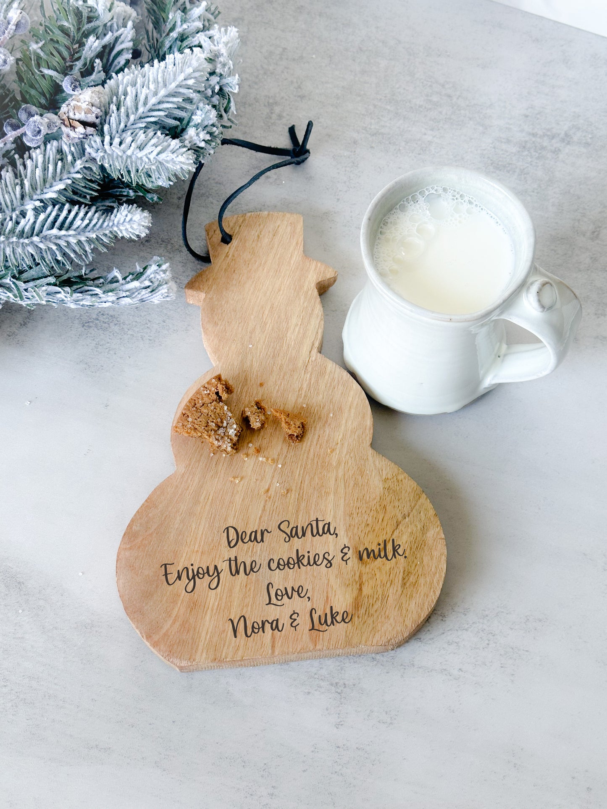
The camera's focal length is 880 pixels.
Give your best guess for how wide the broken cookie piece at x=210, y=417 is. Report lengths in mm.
About 33 millimetres.

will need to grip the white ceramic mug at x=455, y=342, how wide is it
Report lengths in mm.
Somewhere near 117 millimetres.

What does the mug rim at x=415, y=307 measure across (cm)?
Something like 8.6 centimetres.

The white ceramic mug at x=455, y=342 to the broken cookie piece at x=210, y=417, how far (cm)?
That's roughly 14.2 centimetres.

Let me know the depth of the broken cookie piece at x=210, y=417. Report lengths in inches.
The camera is 19.4 inches from the broken cookie piece at x=210, y=417.

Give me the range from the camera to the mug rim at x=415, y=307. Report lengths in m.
It's 0.425 metres away.

